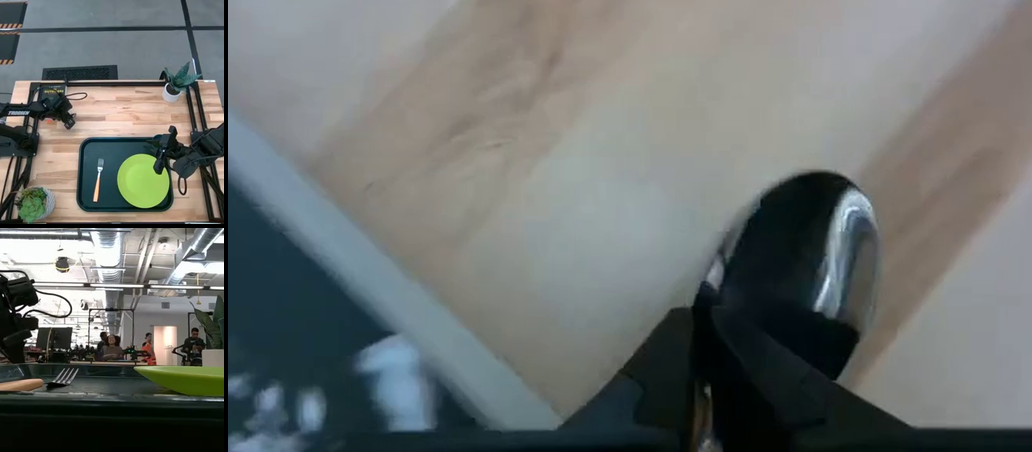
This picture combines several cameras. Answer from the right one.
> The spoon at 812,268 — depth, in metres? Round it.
0.11 metres
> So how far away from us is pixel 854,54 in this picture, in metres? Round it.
0.12 metres
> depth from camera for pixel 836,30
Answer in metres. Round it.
0.12 metres
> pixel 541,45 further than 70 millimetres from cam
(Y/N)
Y
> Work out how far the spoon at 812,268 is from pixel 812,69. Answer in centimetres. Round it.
5 centimetres
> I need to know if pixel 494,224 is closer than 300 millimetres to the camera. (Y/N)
Y
